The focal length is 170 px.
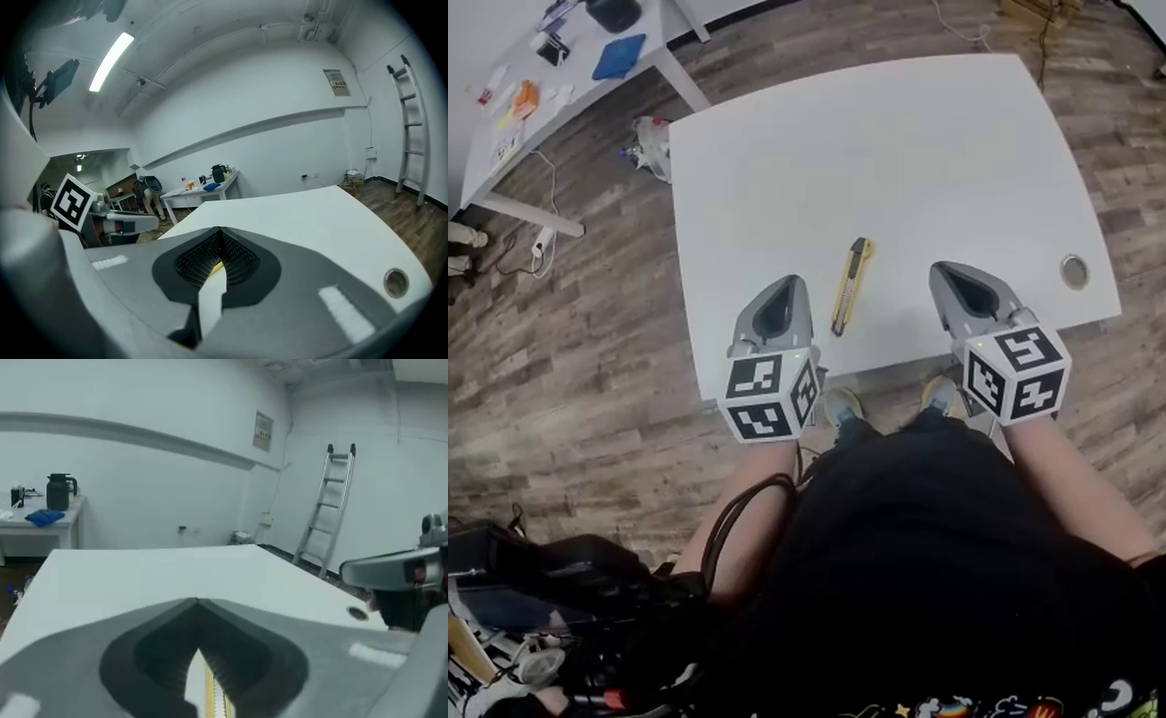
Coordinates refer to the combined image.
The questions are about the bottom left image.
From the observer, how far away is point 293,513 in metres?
2.55

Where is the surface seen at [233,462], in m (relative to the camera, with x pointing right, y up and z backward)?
(0.139, 0.977, -2.099)

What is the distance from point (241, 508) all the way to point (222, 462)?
746mm

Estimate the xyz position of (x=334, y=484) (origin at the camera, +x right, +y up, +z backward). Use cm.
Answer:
(150.4, 66.6, -206.5)

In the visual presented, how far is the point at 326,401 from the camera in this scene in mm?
1964

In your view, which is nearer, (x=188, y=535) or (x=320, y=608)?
(x=320, y=608)

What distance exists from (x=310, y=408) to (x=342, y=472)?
1186 mm

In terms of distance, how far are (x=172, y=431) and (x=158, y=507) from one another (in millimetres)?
819

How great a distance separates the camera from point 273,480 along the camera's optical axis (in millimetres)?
2625

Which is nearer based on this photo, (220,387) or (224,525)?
(220,387)

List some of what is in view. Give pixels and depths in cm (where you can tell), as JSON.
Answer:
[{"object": "ladder", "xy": [330, 506], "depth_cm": 205.5}, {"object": "knife", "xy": [216, 713]}]

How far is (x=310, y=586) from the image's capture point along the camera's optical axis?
50.3 centimetres

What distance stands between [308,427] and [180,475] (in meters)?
2.14

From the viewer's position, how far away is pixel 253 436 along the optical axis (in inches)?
80.90

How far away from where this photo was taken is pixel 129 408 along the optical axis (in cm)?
111.3

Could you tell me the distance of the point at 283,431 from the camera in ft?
7.83

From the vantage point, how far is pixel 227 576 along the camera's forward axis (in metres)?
0.49

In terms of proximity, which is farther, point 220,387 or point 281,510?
point 281,510
